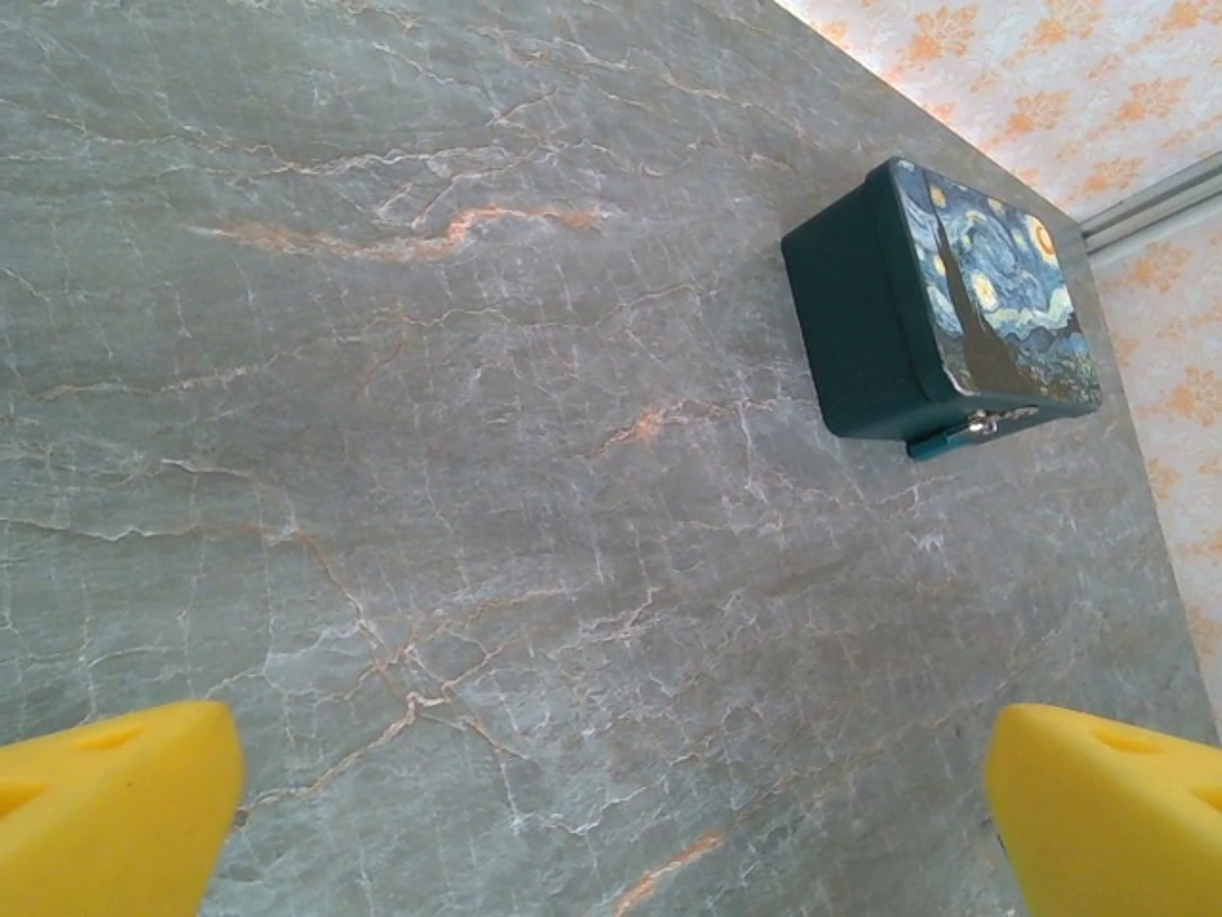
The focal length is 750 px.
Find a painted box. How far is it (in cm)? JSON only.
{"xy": [896, 318], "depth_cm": 36.5}
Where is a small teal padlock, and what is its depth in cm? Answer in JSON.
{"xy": [946, 442], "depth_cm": 42.4}
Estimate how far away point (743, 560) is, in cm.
33.9
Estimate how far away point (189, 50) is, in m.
0.257
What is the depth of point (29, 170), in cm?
21.8
